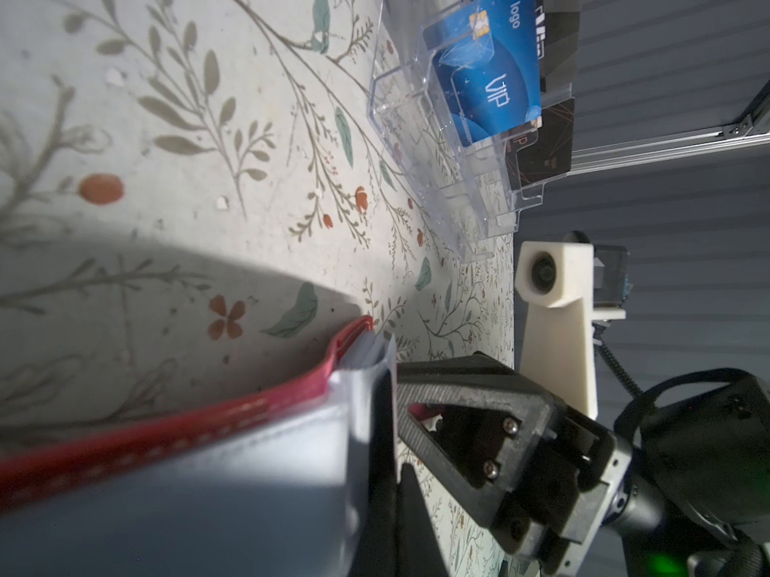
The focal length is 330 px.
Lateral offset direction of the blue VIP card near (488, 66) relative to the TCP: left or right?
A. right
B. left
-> A.
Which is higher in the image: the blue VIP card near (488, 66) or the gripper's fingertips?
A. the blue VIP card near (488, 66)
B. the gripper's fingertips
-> A.
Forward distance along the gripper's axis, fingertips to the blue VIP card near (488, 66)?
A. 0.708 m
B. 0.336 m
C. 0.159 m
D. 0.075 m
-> C.
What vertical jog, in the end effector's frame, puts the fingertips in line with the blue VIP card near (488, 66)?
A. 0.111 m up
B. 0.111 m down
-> A.
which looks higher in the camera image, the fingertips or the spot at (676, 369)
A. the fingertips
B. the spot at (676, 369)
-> B.
